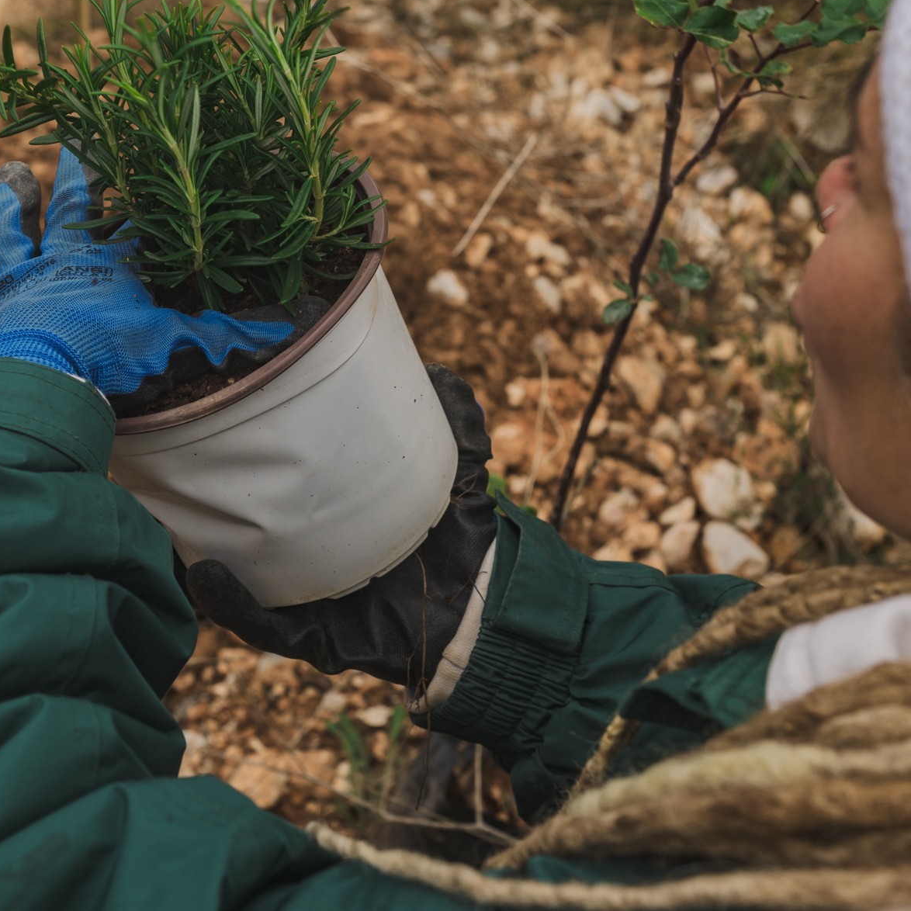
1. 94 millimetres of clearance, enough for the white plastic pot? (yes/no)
No
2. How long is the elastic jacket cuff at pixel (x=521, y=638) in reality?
It's 111 millimetres long.
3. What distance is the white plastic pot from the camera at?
It's about 601 millimetres away.
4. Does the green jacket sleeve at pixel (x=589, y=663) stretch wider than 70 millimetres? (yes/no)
Yes
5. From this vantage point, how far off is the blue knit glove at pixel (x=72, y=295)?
It's about 612 millimetres away.
